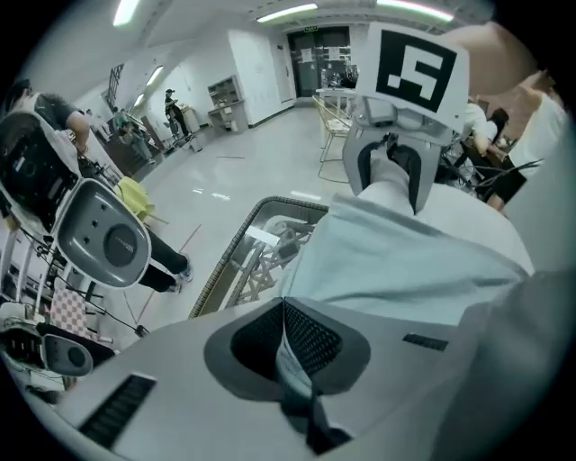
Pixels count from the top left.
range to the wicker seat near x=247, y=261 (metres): 0.24
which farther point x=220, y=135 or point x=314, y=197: point x=220, y=135
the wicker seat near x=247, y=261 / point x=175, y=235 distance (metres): 1.50
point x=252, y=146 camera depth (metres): 2.09
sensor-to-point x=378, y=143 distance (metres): 0.12
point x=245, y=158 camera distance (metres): 1.86
